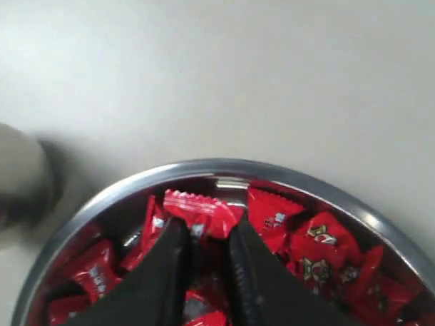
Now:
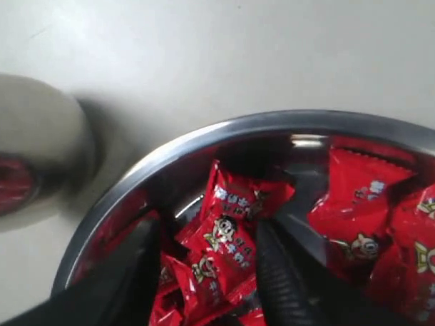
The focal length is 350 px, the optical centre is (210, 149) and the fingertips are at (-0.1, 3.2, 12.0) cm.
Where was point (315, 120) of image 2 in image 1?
[234, 167]
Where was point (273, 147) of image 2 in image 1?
[202, 187]
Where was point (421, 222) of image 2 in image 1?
[308, 243]
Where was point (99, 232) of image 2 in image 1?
[58, 257]
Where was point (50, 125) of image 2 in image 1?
[14, 163]
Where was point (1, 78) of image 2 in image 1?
out of view
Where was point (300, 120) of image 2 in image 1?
[223, 166]
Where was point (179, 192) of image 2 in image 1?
[128, 224]
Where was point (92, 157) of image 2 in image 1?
[51, 192]
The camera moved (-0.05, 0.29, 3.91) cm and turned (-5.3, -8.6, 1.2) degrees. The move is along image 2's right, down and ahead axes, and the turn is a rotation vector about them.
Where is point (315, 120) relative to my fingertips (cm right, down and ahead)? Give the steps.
Same point in image 1: (234, 167)
Lens distortion: small
Without the rotation = (234, 167) rotated by (5.3, 8.6, -1.2) degrees = (288, 134)
Shift in x = 288 - 315 = -27 px
Pixels from centre = 288 - 210 = 78 px
Depth = (focal length * move right - pixels from centre * move ahead) / shift = (350 * (-0.05) - 78 * 3.91) / (-27) = (-17.5 - 304.98) / (-27) = -322.48 / (-27) = 11.9 cm
Right of the camera = (x - centre x) * depth / focal length = (315 - 210) * 11.9 / 350 = 3.6 cm
Down from the camera = (y - centre y) * depth / focal length = (120 - 149) * 11.9 / 350 = -1.0 cm
Offset = (right, down, depth) - fingertips = (3.6, -1.0, 11.9) - (-0.1, 3.2, 12.0) = (3.7, -4.2, -0.1) cm
Between the fingers? no
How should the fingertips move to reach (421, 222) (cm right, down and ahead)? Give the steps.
Same point in image 1: (308, 243)
Lens distortion: small
Without the rotation = (308, 243) rotated by (5.3, 8.6, -1.2) degrees = (367, 211)
Shift in x = 367 - 421 = -54 px
Pixels from centre = 367 - 210 = 157 px
Depth = (focal length * move right - pixels from centre * move ahead) / shift = (350 * (-0.05) - 157 * 3.91) / (-54) = (-17.5 - 613.87) / (-54) = -631.37 / (-54) = 11.7 cm
Right of the camera ≈ 6.9 cm
Down from the camera ≈ 2.4 cm
Offset = (right, down, depth) - fingertips = (6.9, 2.4, 11.7) - (-0.1, 3.2, 12.0) = (7.0, -0.8, -0.3) cm
Between the fingers? no
